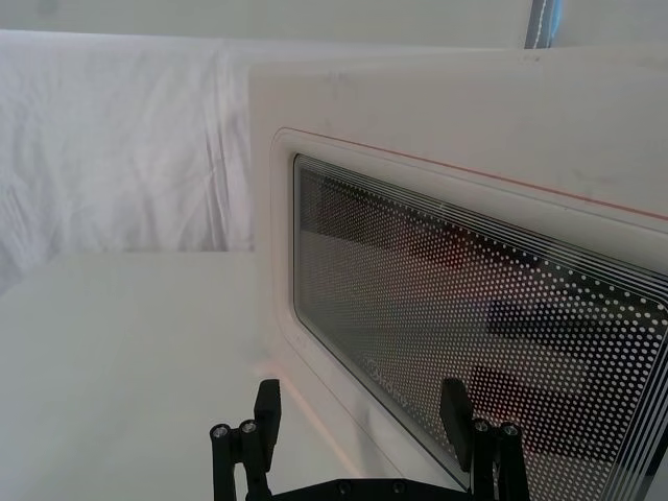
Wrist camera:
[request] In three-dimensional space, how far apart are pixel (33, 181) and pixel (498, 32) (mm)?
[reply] ~915 mm
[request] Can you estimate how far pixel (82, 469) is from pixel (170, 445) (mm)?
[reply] ~56 mm
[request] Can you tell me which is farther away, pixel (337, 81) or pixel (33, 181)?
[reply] Pixel (33, 181)
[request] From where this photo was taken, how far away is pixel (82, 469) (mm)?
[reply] ~277 mm
